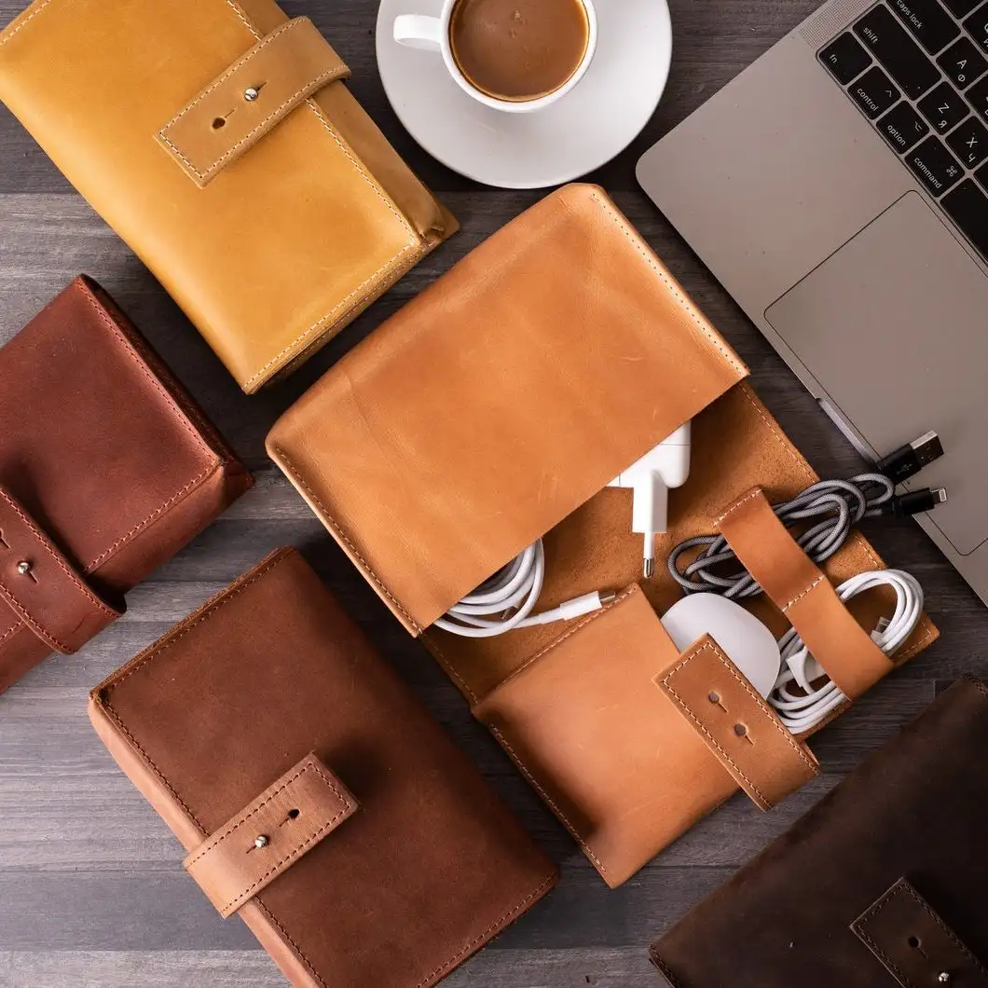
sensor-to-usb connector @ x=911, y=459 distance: 23.1 inches
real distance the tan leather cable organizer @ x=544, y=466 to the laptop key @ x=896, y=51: 9.0 inches
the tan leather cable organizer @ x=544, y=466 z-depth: 22.5 inches
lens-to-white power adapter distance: 23.3 inches
